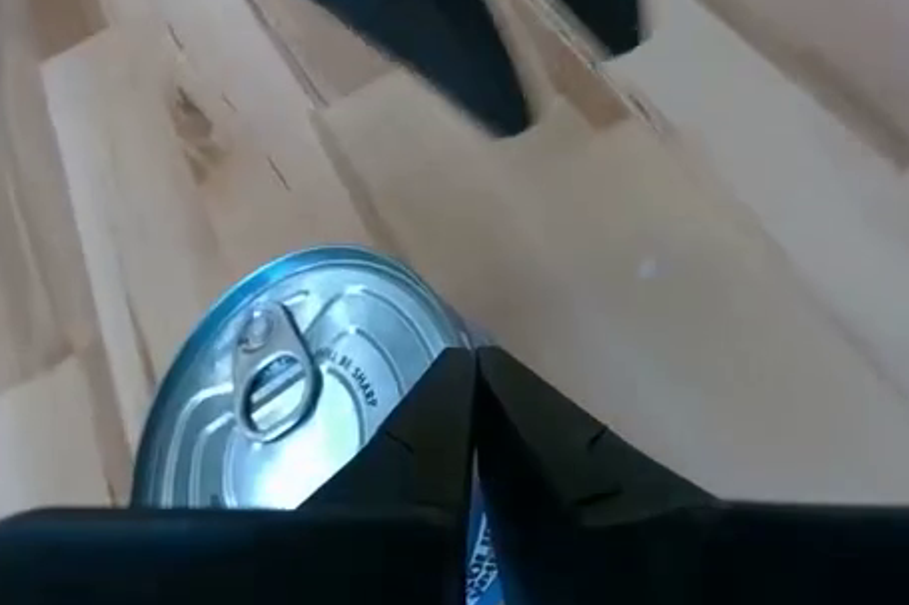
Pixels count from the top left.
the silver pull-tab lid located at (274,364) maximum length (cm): 2.9
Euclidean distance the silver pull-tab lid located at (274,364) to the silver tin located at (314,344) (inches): 0.4
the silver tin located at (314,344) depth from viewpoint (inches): 5.5
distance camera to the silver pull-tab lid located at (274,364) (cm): 14.0
